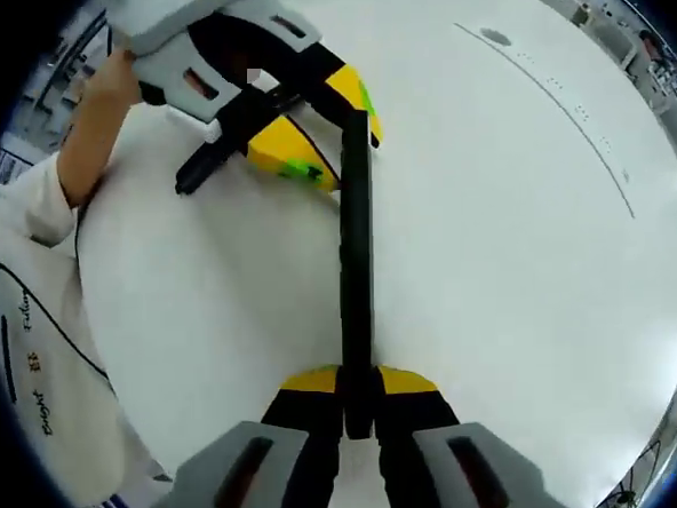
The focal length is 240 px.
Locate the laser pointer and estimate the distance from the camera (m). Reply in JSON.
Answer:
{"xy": [213, 163], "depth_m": 0.147}

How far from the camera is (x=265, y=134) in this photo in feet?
0.312

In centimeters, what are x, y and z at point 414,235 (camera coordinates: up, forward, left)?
(1.0, 12.7, -4.2)

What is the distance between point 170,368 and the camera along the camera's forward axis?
0.449ft

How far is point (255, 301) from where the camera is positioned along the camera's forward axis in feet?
0.441

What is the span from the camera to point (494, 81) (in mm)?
136

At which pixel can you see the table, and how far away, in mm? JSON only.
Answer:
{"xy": [516, 266], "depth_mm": 115}

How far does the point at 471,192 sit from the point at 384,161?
56 mm

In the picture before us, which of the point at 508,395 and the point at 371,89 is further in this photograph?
the point at 371,89

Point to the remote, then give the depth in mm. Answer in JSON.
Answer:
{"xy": [356, 243], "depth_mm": 92}

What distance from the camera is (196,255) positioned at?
0.146 m

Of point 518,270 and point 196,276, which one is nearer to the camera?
point 518,270

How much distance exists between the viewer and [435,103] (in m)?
0.139

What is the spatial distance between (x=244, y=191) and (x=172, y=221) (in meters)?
0.071

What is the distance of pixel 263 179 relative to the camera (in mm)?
146

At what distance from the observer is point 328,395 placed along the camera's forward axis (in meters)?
0.077

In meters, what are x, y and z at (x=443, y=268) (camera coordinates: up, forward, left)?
(-0.008, 0.122, -0.057)

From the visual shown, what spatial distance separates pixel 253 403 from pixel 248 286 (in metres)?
0.076

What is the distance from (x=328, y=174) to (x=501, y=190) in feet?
0.354

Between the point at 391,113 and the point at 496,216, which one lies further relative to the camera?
the point at 391,113
